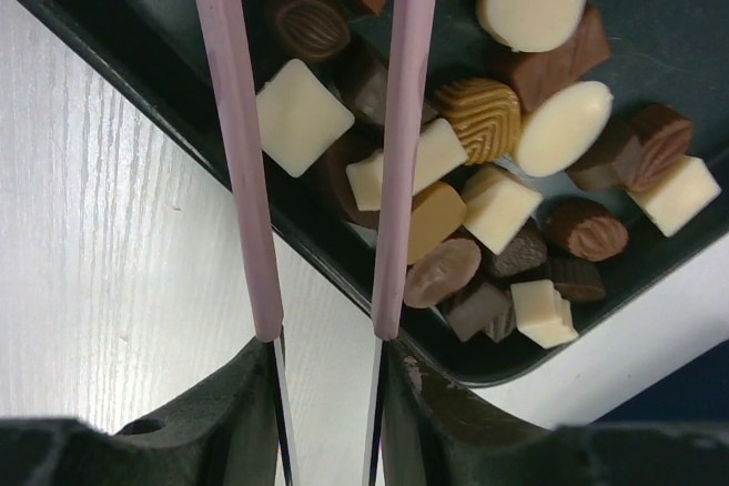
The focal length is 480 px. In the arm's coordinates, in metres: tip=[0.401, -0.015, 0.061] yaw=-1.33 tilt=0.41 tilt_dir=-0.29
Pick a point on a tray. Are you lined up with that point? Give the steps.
Tray: at (706, 52)
Spot straight below the gripper: (302, 252)
Gap right in the picture: about 0.159 m
Gap up in the picture: about 0.070 m
Picture right, in the arm's axes = (cos(yaw), sin(yaw)) = (cos(-1.33), sin(-1.33)) = (0.238, -0.971)
Picture up, in the arm's axes = (-sin(yaw), cos(yaw)) = (0.971, 0.238)
Move = gap right * picture right + gap up * picture up = 0.159 * (0.238, -0.971) + 0.070 * (0.971, 0.238) = (0.106, -0.138) m
New position = tip + move = (0.401, -0.015) + (0.106, -0.138) = (0.507, -0.153) m
Length of the move = sqrt(0.106^2 + (-0.138)^2) = 0.174 m
Lined up (within 0.02 m)? 0.174 >= 0.02, so no
